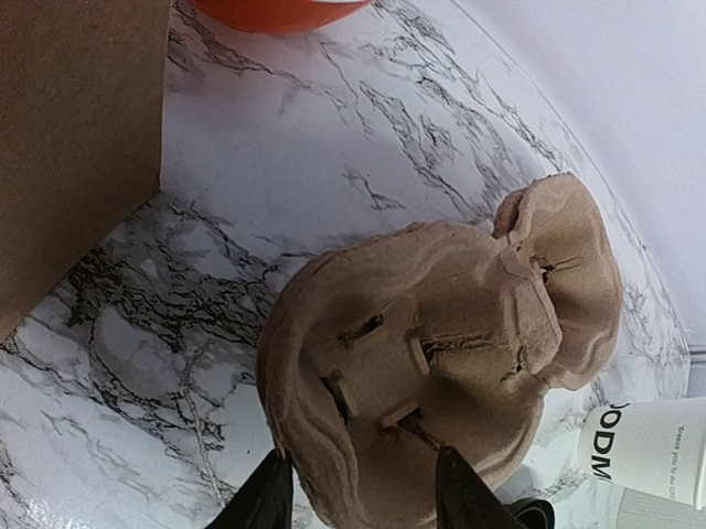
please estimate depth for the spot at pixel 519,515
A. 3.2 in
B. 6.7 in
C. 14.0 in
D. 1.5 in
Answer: B.
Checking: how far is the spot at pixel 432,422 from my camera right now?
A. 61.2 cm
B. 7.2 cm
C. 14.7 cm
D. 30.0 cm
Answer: C.
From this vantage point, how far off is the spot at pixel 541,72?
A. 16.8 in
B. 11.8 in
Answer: B.
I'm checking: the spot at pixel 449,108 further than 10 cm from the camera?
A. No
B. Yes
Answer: B.
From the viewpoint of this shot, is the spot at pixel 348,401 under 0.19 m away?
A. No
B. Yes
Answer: B.
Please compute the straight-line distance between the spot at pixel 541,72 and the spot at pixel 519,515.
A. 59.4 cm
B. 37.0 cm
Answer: B.
